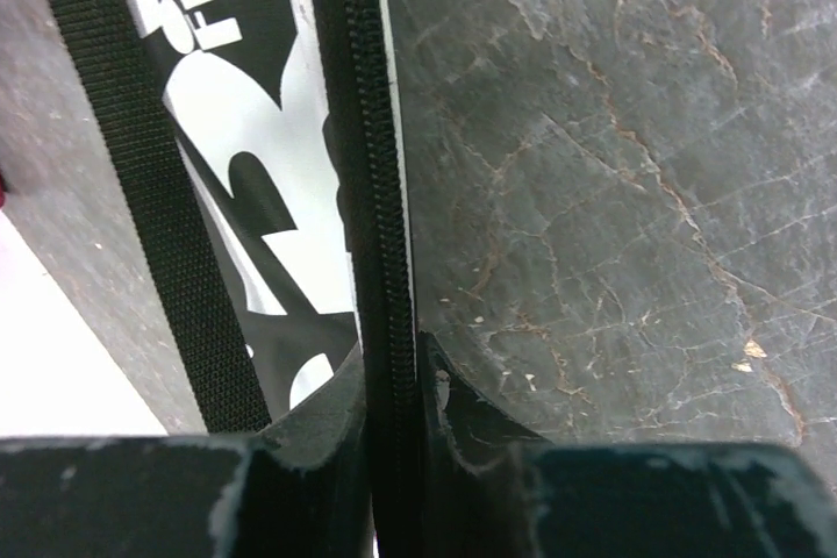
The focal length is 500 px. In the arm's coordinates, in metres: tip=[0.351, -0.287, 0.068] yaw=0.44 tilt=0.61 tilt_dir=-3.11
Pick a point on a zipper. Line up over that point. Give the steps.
Zipper: pixel (377, 174)
Spot straight below the gripper: (479, 257)
Offset right in the image ≈ 0.009 m, after correcting for the viewing angle (in raw pixels, the point is left of the landing spot)
Offset up in the image ≈ 0.063 m
Image right, in the arm's axes = (cos(yaw), sin(yaw)) = (cos(0.44), sin(0.44)) = (0.905, 0.426)
Image up, in the arm's axes = (-sin(yaw), cos(yaw)) = (-0.426, 0.905)
Move = offset right · image right + offset up · image up = 0.009 · (0.905, 0.426) + 0.063 · (-0.426, 0.905) = (-0.019, 0.061) m
New position = tip + move = (0.351, -0.287) + (-0.019, 0.061) = (0.332, -0.226) m
Length of the move = √((-0.019)² + 0.061²) = 0.064 m
Lined up before the move (within 0.02 m)? 0.064 ≥ 0.02, so no
